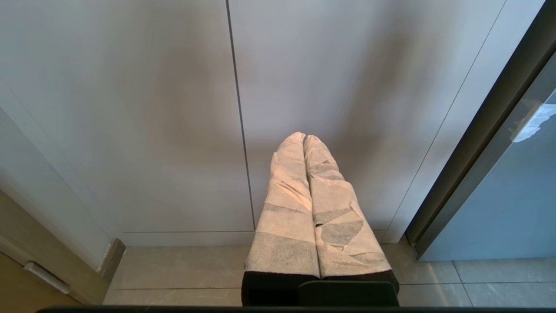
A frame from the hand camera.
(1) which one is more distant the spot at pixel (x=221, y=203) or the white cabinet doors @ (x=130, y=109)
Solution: The spot at pixel (x=221, y=203).
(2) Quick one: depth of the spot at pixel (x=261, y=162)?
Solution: ~29 in.
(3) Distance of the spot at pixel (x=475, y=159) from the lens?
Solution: ~28 in.
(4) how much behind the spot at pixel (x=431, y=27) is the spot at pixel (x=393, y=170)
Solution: ~11 in.
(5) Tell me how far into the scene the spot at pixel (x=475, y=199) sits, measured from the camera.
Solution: ~29 in.
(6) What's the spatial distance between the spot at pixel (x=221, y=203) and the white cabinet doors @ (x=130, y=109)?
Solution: ~15 in.
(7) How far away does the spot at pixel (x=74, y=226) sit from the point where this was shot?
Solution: ~31 in.
